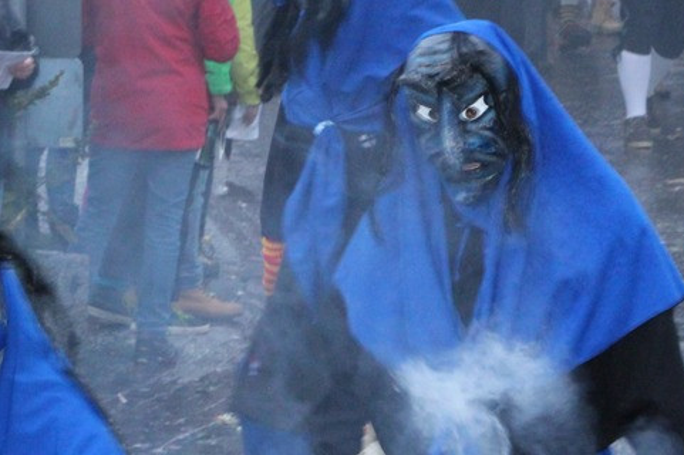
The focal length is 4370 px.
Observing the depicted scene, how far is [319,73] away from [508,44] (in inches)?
190

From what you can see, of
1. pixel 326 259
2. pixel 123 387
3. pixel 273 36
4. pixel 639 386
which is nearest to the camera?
pixel 639 386

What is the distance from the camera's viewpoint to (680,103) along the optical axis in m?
27.5

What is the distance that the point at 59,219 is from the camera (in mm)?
19552

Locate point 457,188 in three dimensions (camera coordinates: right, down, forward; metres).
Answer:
(0.21, -0.07, 8.09)

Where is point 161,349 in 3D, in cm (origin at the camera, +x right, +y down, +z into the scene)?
(-71, 48, 1719)

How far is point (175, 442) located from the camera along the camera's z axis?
1525 cm

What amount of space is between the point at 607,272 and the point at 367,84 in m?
5.04

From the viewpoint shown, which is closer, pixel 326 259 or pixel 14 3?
pixel 326 259

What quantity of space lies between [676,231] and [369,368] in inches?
510

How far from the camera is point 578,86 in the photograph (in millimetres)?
28106

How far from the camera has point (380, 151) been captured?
32.3ft

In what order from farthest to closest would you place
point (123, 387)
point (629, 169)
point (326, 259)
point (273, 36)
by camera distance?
point (629, 169) > point (123, 387) > point (273, 36) > point (326, 259)

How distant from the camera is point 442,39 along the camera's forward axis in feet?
27.0

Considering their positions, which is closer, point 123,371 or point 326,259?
point 326,259

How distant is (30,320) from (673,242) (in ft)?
44.5

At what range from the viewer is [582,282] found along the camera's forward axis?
781cm

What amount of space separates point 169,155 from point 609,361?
9.37 meters

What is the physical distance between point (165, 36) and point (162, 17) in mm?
85

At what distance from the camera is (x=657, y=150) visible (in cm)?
2471

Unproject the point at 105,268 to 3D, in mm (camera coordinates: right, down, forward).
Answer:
(-956, 164, 17691)

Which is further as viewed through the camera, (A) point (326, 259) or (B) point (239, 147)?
(B) point (239, 147)

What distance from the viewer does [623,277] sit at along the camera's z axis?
7.87 metres
